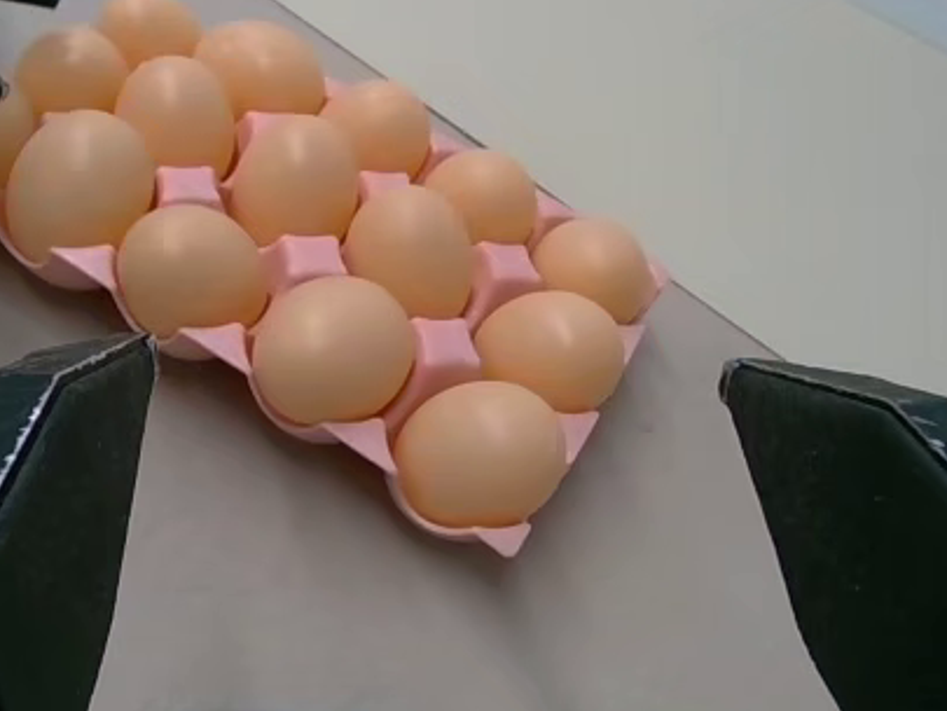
Prompt: How wide do my fingers need to spread to hold the egg at (333, 342) in cm?
Response: 4.1 cm

